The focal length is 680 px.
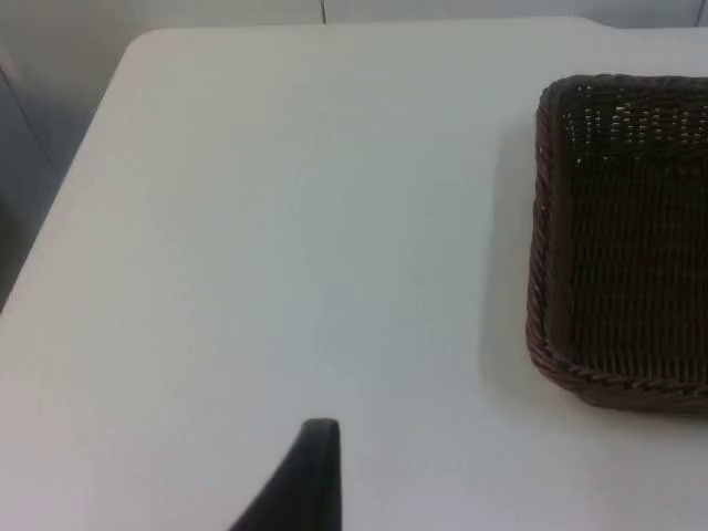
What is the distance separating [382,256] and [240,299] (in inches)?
4.45

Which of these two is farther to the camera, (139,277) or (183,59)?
(183,59)

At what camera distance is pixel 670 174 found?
55.7 cm

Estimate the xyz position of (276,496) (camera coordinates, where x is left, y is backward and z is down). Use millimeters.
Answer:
(14, -116, 37)

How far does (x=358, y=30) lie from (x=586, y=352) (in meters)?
0.449

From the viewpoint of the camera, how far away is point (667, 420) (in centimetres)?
42.3

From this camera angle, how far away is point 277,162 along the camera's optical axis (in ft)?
1.978

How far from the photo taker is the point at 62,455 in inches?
17.01

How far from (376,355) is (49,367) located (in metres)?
0.228

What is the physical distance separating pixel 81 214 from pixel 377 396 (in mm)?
305

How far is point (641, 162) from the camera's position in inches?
22.33

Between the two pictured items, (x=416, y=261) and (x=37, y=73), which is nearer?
(x=416, y=261)

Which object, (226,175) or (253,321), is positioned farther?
(226,175)

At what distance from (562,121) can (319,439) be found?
18.75 inches

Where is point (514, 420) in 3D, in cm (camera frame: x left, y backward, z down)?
(-9.9, -43.0, 9.0)

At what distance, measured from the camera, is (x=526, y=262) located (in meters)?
0.512

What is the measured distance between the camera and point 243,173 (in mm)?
596

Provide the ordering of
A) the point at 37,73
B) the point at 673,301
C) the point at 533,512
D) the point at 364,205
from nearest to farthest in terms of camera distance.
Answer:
1. the point at 533,512
2. the point at 673,301
3. the point at 364,205
4. the point at 37,73

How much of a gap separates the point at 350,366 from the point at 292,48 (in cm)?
40.3

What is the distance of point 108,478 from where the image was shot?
1.380 ft

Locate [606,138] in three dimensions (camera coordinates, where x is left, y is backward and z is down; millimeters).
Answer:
(-206, -567, -115)

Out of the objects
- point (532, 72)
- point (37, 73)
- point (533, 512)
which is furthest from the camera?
point (37, 73)

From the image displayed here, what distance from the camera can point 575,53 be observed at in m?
0.683
